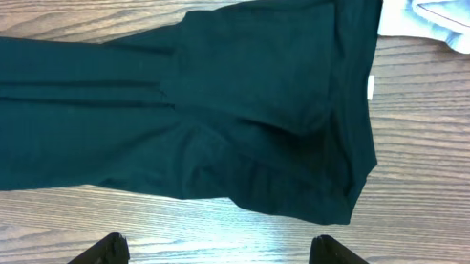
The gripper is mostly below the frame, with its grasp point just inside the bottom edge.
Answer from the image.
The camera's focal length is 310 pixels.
Work out how far the gripper fingertips are from the tag. In inches, please. No need to be exact. Number only.
12
